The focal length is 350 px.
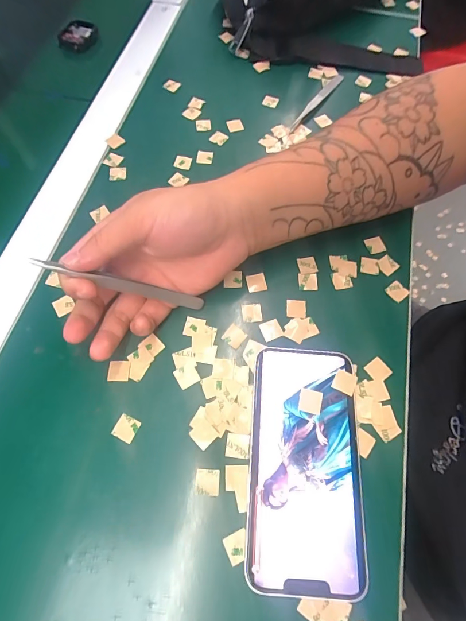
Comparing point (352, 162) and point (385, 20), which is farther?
point (385, 20)

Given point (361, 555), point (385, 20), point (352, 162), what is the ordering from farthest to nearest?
1. point (385, 20)
2. point (352, 162)
3. point (361, 555)

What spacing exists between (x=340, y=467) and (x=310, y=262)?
15.9cm

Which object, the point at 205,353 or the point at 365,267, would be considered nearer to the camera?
the point at 205,353

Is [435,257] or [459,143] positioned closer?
[459,143]

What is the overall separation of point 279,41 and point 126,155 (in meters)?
0.24

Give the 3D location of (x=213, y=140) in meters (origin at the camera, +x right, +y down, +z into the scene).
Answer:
(-0.020, -0.173, 0.352)

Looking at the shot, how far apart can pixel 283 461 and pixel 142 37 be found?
53.3 cm

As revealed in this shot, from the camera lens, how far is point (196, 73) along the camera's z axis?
386mm

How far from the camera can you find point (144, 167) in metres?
0.34

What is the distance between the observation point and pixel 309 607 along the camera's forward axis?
200 mm

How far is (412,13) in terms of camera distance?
0.46 metres

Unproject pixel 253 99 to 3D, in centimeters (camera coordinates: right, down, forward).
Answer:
(2.3, -23.0, 37.8)

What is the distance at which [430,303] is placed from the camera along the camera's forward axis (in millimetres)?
1139

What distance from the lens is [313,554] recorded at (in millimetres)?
202

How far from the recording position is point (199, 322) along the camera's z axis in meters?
0.27

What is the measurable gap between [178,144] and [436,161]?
231mm

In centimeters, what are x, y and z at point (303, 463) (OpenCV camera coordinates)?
(4.6, 9.9, 22.3)

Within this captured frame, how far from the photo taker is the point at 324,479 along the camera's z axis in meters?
0.22

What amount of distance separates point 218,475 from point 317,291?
6.15 inches

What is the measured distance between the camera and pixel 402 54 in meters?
0.41

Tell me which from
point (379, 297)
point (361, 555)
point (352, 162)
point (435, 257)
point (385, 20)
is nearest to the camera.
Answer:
point (361, 555)

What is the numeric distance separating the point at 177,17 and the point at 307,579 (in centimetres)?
60.1
